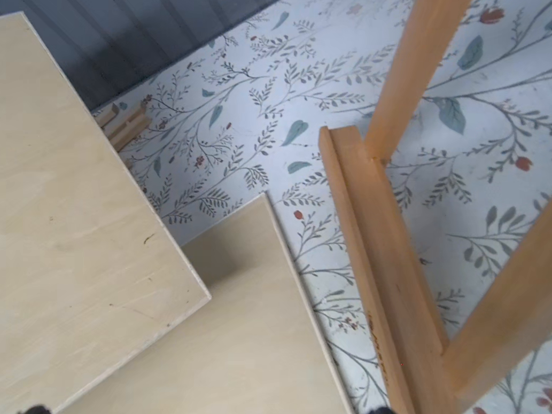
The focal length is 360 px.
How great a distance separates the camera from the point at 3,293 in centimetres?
18.0

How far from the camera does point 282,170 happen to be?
351mm

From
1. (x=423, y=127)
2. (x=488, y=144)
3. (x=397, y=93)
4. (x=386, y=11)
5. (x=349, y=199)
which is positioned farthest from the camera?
(x=386, y=11)

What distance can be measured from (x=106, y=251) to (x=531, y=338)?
0.679ft

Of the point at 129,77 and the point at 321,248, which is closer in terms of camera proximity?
the point at 321,248

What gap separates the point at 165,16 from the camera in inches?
19.51

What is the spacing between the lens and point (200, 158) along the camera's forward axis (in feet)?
1.353

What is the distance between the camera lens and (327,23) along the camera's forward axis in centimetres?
41.4

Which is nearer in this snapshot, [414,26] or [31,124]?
[414,26]

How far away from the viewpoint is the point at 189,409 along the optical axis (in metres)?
0.280

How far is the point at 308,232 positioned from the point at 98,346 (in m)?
0.184

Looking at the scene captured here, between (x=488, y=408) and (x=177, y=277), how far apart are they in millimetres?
190

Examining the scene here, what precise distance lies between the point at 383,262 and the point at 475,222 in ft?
0.281

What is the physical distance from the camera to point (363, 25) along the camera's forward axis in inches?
15.28

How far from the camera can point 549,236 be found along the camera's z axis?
0.114 m

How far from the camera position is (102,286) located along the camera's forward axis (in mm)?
202

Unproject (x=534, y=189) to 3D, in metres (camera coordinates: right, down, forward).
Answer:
(0.160, -0.009, 0.261)

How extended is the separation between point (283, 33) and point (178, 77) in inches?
6.35

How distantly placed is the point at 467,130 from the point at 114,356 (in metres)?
0.284

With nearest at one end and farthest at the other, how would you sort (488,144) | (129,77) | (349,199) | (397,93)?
(397,93)
(349,199)
(488,144)
(129,77)

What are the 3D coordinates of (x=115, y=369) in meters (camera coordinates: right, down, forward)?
(-0.091, 0.086, 0.187)

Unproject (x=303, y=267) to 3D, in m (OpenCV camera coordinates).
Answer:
(0.020, 0.046, 0.297)

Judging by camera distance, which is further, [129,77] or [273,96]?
[129,77]
